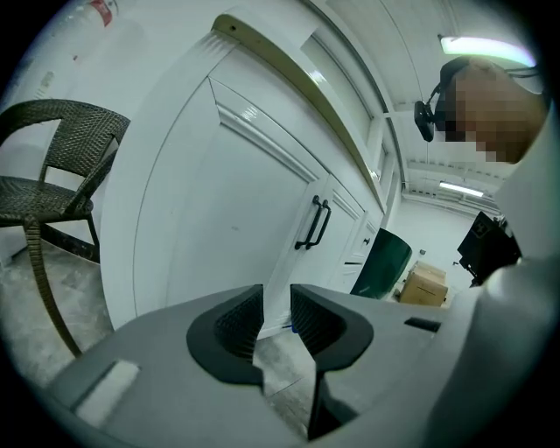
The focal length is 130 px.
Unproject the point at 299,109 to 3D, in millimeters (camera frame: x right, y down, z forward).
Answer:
(39, -204, 198)

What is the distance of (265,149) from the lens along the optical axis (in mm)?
190

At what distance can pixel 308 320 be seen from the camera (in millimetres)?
84

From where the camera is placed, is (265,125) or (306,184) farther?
(306,184)

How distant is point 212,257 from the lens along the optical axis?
0.188 m

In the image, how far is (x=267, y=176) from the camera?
20.7cm

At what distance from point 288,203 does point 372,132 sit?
96.92 inches

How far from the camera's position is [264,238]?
236mm

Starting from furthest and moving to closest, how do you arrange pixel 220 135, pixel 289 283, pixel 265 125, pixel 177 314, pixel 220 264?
pixel 289 283, pixel 220 264, pixel 265 125, pixel 220 135, pixel 177 314

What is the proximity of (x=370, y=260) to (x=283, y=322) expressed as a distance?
2.693ft

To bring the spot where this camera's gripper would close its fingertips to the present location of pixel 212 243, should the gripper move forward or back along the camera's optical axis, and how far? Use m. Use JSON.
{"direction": "forward", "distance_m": 0.073}

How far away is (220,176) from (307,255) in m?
0.265

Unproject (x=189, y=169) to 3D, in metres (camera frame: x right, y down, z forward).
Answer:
(-0.109, -0.064, 0.138)

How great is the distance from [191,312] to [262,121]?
0.767 feet

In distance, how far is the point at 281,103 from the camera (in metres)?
0.176

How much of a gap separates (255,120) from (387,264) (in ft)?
3.715

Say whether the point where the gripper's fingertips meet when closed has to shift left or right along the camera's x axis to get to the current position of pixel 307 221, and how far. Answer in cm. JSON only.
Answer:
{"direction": "right", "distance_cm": 5.6}

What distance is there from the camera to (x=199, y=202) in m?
0.159

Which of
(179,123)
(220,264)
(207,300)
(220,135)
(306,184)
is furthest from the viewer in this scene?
(306,184)

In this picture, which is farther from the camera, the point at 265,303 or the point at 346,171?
the point at 346,171

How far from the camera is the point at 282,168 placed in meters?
0.219

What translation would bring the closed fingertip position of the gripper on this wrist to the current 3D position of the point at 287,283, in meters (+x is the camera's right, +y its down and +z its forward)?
(0.014, 0.100, 0.198)

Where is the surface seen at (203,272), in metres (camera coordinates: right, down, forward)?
(-0.118, 0.081, 0.184)

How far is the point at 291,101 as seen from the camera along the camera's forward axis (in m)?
0.184

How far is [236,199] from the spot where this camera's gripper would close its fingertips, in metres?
0.135

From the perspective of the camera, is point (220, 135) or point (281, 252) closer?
point (220, 135)

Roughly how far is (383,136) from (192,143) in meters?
3.161
